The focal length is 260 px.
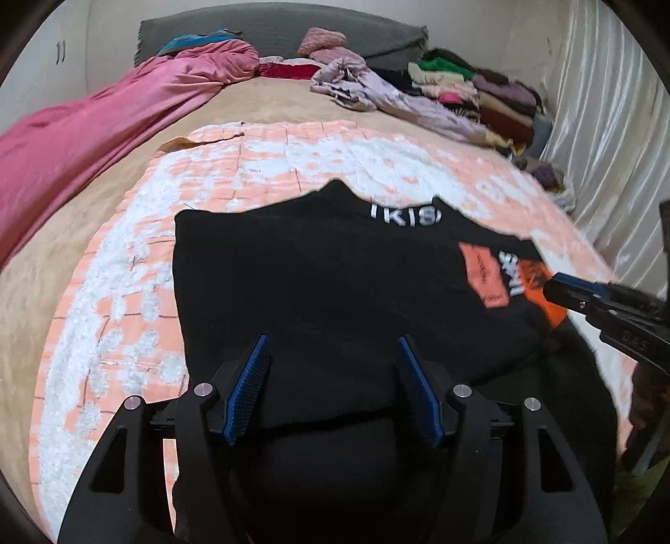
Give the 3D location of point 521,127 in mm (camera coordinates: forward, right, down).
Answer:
(1208, 1325, -1043)

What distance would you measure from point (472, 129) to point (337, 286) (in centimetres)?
83.5

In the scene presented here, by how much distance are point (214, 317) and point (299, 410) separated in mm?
75

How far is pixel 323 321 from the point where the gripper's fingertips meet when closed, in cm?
1.8

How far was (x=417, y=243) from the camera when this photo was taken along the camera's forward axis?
0.735ft

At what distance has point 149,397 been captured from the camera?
0.115m

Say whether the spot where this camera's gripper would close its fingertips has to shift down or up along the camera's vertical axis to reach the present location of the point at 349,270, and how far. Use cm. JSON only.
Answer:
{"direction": "up", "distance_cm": 3.8}

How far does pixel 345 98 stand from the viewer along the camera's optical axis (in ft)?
2.181

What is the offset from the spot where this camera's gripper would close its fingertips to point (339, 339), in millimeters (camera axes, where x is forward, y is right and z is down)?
(10, 4, 1)

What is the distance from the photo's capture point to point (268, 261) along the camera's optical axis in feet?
0.530

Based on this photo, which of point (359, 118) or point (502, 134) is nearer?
point (359, 118)

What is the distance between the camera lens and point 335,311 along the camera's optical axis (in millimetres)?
151

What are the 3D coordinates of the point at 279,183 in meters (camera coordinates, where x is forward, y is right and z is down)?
(0.289, -0.064, -0.111)

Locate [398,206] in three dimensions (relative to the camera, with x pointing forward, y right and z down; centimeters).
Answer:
(29.6, 7.9, -8.3)

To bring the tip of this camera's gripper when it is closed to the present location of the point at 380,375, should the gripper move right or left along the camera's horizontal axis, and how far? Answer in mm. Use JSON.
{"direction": "right", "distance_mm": 26}

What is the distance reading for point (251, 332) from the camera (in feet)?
0.453

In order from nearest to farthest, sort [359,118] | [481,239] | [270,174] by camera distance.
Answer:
1. [481,239]
2. [270,174]
3. [359,118]

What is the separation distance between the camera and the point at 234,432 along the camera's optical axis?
61 millimetres

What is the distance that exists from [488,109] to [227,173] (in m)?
1.756

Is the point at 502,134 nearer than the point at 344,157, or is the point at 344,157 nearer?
the point at 344,157

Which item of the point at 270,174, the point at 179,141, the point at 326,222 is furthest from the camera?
the point at 179,141

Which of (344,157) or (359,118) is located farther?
(359,118)

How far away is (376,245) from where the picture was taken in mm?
204

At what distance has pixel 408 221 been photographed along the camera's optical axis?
0.248m

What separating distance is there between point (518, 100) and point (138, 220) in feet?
6.947

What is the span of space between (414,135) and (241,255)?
1.976 ft

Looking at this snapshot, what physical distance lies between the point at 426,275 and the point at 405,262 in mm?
20
